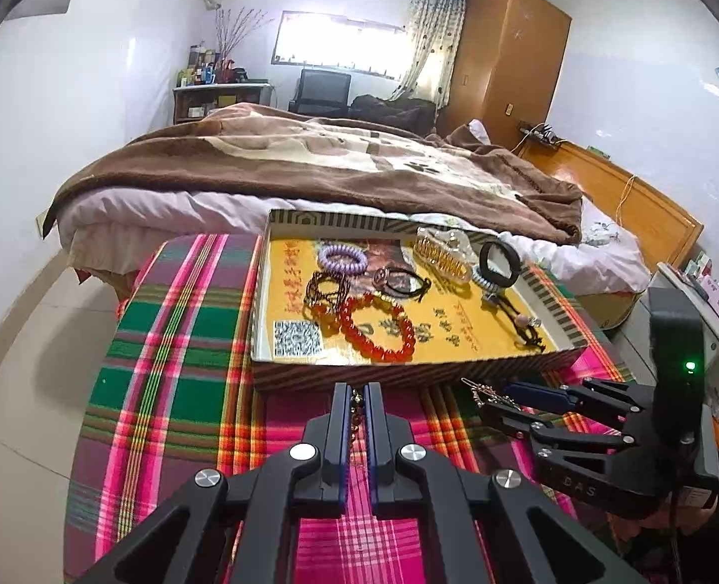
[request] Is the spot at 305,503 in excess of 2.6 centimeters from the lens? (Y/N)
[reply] Y
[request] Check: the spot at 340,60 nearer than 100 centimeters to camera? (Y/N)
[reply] N
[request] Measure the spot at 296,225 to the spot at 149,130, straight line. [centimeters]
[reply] ~203.0 centimeters
